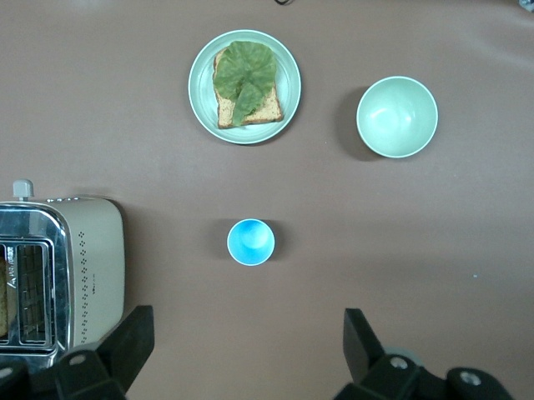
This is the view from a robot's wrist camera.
Q: Right or left: which way to slide the gripper toward the toaster?
A: left
Q: Is the blue cup less than 24 cm from the gripper's fingertips? True or false?
A: false
Q: Would a 20 cm advance of the TCP along its approach vector fall short of the toaster? True or false?
A: true
